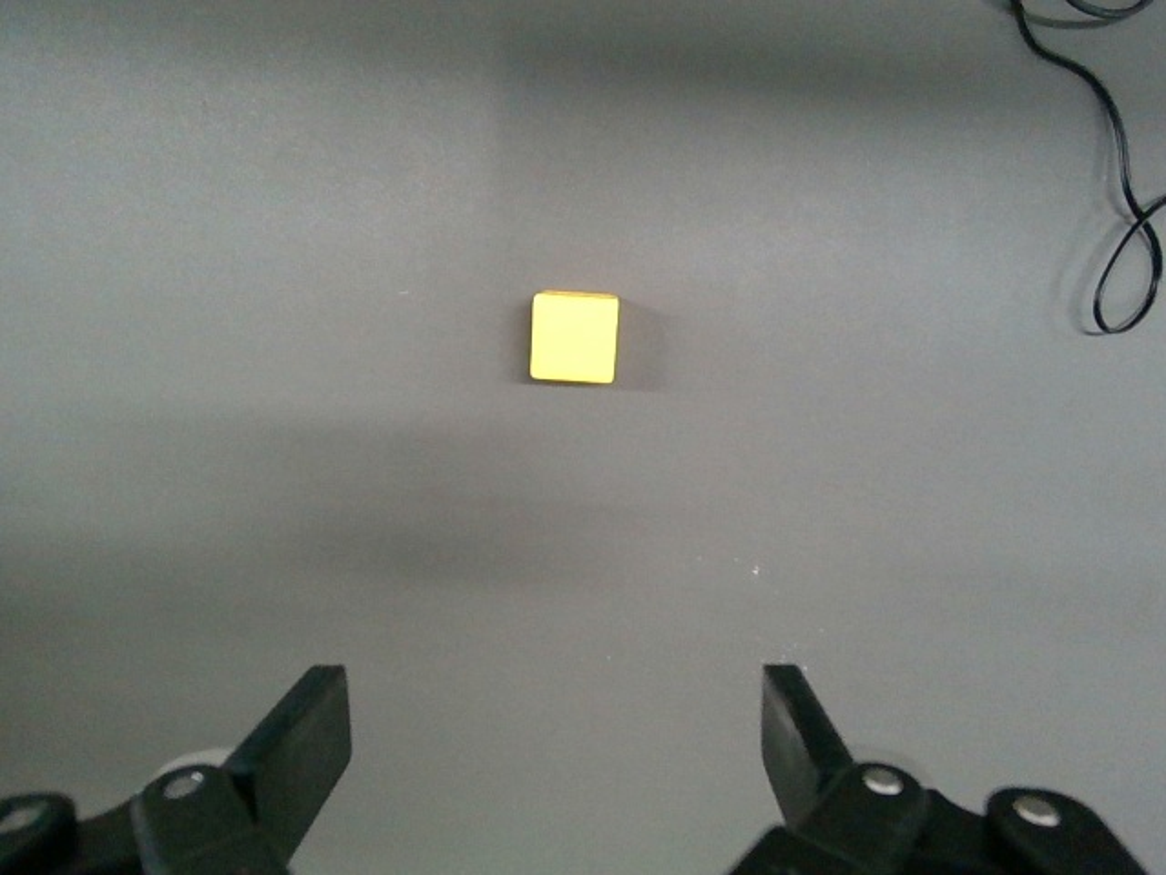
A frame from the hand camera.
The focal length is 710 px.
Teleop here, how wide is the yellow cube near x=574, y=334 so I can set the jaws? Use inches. 2.0
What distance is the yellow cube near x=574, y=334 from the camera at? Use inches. 16.7
